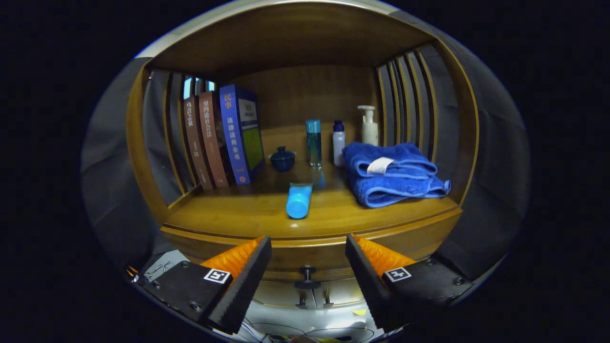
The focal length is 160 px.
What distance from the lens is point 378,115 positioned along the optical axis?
43.9cm

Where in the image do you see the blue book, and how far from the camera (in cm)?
(237, 138), 30.9 cm

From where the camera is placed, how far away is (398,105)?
33.1 cm

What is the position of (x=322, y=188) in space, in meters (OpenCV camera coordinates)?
(0.027, 0.024, 0.291)

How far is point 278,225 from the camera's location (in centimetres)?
19.6

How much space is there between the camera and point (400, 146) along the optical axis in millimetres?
305

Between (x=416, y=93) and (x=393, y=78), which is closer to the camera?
(x=416, y=93)

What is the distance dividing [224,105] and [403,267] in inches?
15.89

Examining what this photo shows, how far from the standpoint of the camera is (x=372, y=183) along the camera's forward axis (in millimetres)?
205

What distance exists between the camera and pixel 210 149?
0.302 metres

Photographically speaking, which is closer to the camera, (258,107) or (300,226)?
(300,226)

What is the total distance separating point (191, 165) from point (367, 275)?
39.5cm

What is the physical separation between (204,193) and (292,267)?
27.1 cm

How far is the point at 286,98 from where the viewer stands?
1.400 ft

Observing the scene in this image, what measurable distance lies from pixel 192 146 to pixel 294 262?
0.342 metres

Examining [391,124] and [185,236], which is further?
[391,124]

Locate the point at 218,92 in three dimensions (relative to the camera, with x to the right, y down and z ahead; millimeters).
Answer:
(-212, -229, 267)

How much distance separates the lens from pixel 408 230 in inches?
6.16
